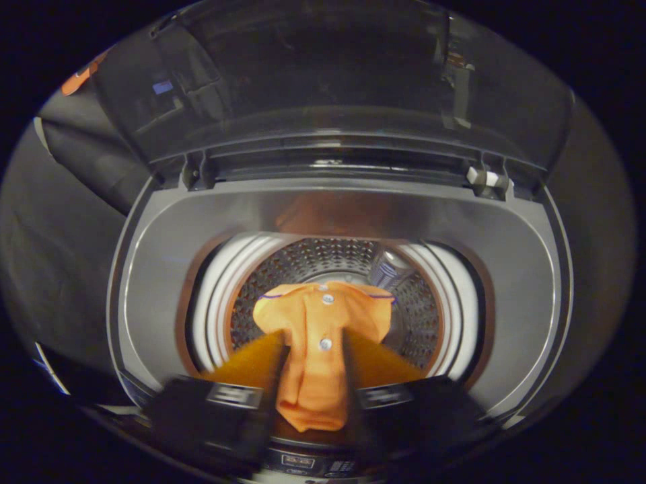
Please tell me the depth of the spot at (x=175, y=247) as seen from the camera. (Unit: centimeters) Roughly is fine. 17 cm
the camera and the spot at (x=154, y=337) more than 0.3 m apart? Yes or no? No
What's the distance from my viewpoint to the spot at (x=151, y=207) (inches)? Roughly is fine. 6 in
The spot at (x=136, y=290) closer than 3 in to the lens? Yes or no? No
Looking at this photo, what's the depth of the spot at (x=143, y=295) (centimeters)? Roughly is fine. 13 cm
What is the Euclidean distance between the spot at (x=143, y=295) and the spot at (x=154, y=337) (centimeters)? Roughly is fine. 4 cm
